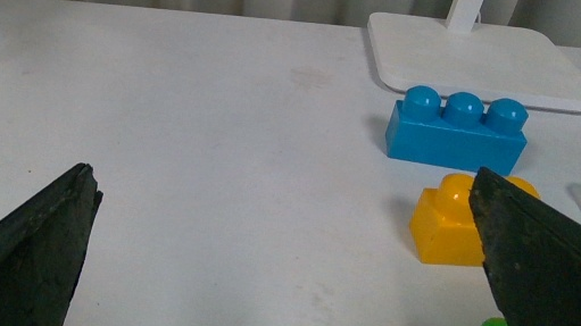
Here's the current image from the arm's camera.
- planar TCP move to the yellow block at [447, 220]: Right by 120 mm; down by 138 mm.
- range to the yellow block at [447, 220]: 278 mm.
